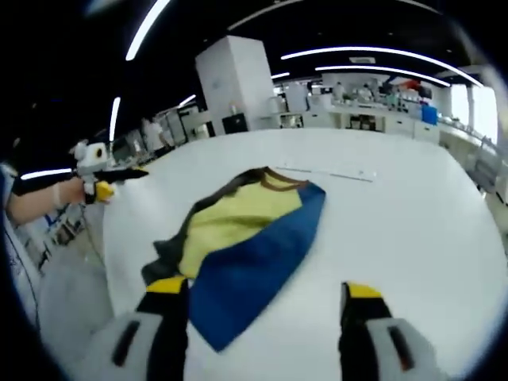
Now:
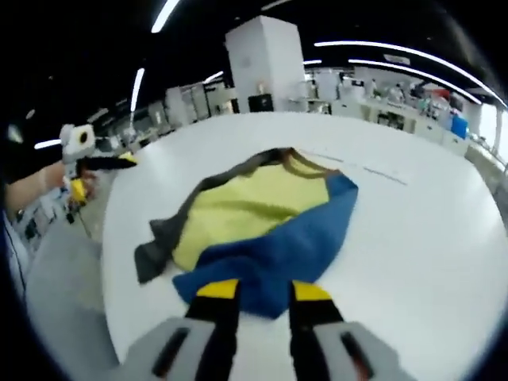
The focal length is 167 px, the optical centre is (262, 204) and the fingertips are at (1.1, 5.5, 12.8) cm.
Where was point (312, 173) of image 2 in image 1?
[286, 186]
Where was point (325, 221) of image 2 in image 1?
[298, 224]
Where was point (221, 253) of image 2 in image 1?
[215, 260]
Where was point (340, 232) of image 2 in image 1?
[310, 232]
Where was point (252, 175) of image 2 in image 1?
[235, 195]
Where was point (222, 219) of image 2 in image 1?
[215, 233]
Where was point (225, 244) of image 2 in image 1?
[219, 252]
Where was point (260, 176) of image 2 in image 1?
[243, 194]
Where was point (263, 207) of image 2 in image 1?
[247, 219]
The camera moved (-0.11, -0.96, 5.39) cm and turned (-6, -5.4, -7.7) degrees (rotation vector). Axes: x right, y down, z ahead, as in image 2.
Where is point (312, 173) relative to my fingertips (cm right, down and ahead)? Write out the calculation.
Match in image 1: (286, 186)
Lens distortion: small
Corrected for the turn = (286, 186) rotated by (6, 5.4, 7.7) degrees = (306, 172)
Disparity in x = 306 − 312 = -6 px, too small to triangulate
Depth ≈ 32.6 cm
Right of the camera ≈ 10.2 cm
Down from the camera ≈ -6.4 cm
From the fingertips = (right, down, depth) − fingertips = (10.2, -6.4, 32.6) − (1.1, 5.5, 12.8) = (9.1, -11.9, 19.8) cm
Is that point where the fingertips would close? no
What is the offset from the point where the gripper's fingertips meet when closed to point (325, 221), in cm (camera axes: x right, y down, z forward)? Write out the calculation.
Match in image 1: (298, 224)
Lens distortion: too large to triangulate
Depth ≈ 18.2 cm
Right of the camera ≈ 7.3 cm
Down from the camera ≈ 2.0 cm
From the fingertips = (right, down, depth) − fingertips = (7.3, 2.0, 18.2) − (1.1, 5.5, 12.8) = (6.2, -3.5, 5.4) cm
Is that point where the fingertips would close? no
